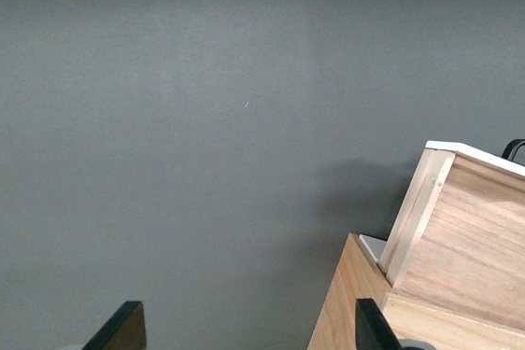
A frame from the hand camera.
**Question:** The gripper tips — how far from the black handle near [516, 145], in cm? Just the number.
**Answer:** 37.2

